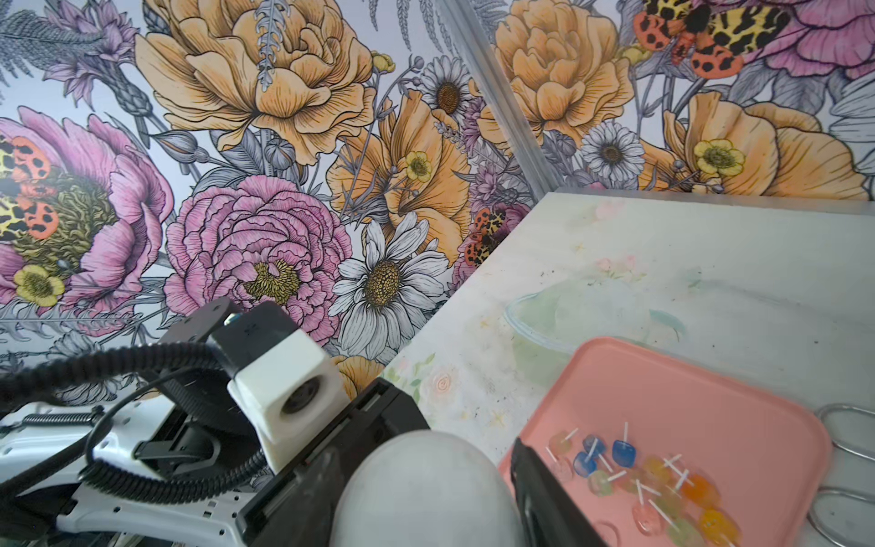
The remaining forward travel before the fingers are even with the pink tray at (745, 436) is 13.2 centimeters.
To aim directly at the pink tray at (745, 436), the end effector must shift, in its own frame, down.
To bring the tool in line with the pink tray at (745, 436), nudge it right.
